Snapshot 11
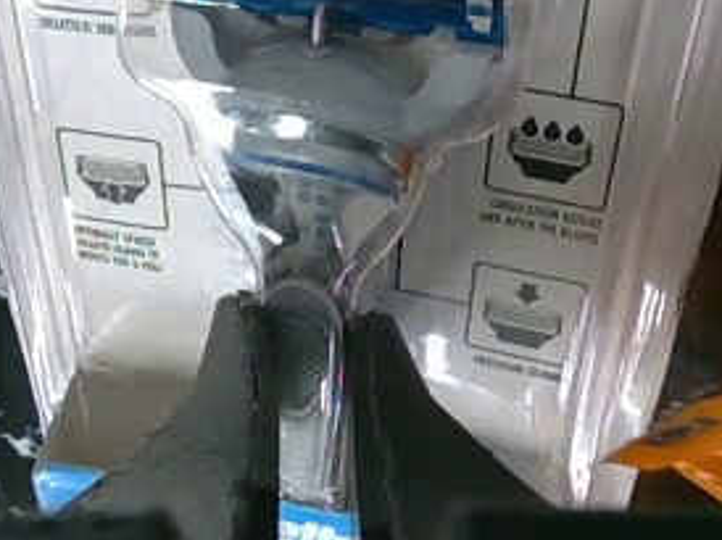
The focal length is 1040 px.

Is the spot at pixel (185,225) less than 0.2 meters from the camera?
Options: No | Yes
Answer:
Yes
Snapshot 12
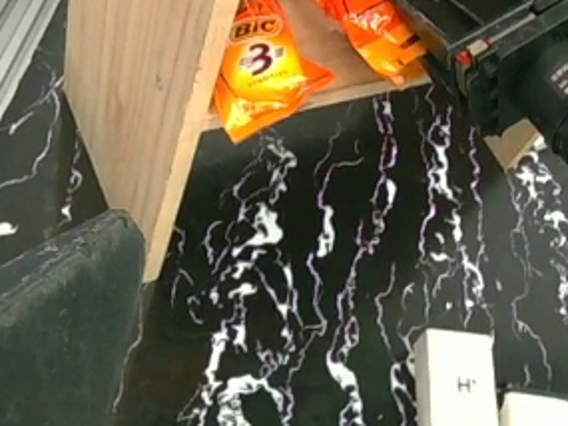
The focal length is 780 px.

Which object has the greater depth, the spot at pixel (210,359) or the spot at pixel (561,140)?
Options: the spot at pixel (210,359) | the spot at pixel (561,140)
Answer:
the spot at pixel (210,359)
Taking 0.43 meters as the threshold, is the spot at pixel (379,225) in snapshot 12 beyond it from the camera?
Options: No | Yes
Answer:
Yes
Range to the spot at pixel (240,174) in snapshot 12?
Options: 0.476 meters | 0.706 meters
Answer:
0.706 meters
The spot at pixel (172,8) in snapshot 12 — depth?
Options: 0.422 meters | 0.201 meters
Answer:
0.422 meters
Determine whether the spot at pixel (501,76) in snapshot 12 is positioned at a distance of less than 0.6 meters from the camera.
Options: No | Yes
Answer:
Yes
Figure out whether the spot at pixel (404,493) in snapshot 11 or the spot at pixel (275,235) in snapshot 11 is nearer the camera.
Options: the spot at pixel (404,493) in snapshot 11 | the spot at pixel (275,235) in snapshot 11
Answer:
the spot at pixel (404,493) in snapshot 11
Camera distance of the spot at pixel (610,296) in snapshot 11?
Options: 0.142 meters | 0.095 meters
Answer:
0.142 meters
